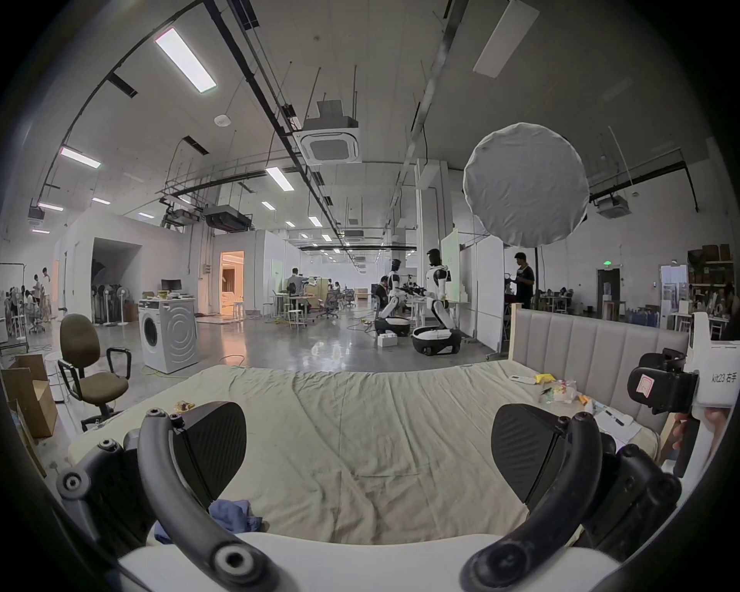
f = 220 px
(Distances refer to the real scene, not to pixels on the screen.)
Q: The spot at [192, 343] to the spot at [512, 370], how far? Reply in plain English.
A: Roughly 3.25 m in a straight line.
Q: Distance from the spot at [274, 290] to the spot at [212, 236]? Reply in plain English.
A: They're about 3.23 m apart.
Q: From the camera, how far is the spot at [274, 290]? Reply in plain English.
A: 7.30 m from the camera.
Q: How far is the spot at [238, 309] from where the picture was taken? Reply in plain English.
A: About 6.16 m.
Q: What distance is there between the spot at [203, 323] and the spot at [238, 309]? Reply in plain English.
A: About 1.31 m, straight-line.
Q: Of the spot at [512, 370] and the spot at [212, 236], which has the smaller depth? Reply in plain English.
A: The spot at [512, 370].
